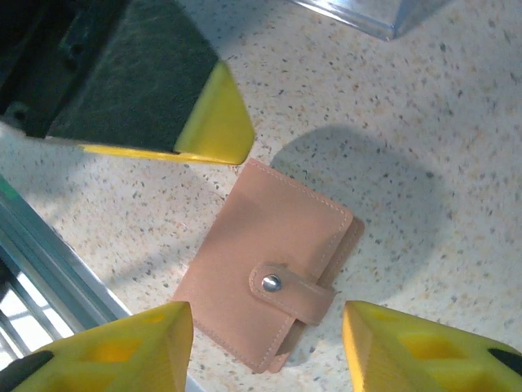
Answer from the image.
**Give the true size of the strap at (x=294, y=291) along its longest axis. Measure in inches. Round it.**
2

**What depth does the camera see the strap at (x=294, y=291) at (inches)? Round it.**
7

